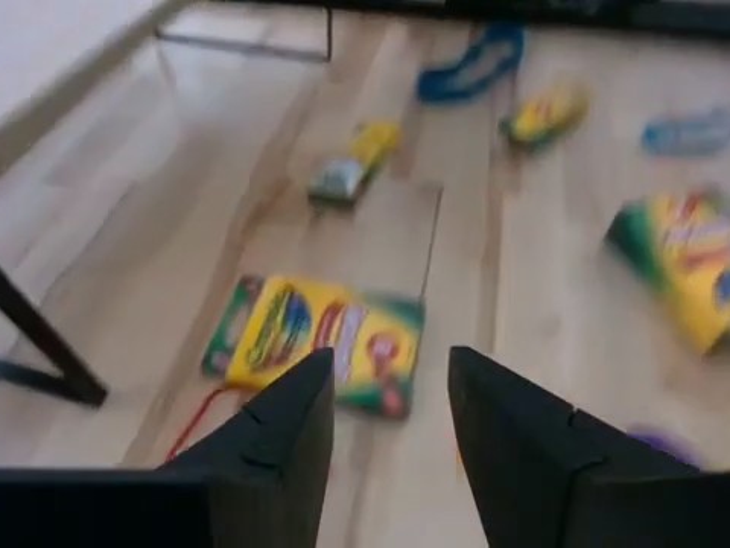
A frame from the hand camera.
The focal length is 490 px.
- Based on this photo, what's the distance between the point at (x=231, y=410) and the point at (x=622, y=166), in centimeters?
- My estimate is 33.9 cm.
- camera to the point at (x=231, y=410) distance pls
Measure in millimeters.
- I'd say 257 mm.
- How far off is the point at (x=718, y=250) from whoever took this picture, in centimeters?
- Around 29.5 cm.
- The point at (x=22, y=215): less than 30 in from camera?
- Yep.
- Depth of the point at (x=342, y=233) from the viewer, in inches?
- Somewhere near 13.4 in.
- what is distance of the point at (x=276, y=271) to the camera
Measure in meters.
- Around 0.319 m.
